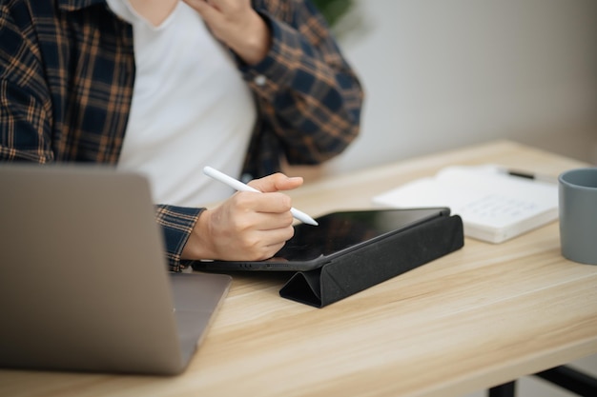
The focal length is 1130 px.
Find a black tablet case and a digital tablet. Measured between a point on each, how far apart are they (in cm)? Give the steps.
Black tablet case: at (375, 263), depth ≈ 119.3 cm
Digital tablet: at (332, 238), depth ≈ 122.3 cm
Offset in the image plane ≈ 5.1 cm
Depth offset = 122.3 − 119.3 = 3.0 cm
Distance = √(offset in the image plane² + depth offset²) = √(5.1² + 3.0²) = 5.9 cm
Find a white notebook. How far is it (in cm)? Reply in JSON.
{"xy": [482, 199], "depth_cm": 141.0}
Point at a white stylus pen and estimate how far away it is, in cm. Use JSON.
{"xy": [249, 188], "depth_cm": 122.5}
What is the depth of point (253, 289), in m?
1.199
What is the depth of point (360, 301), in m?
1.162
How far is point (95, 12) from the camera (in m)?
1.485
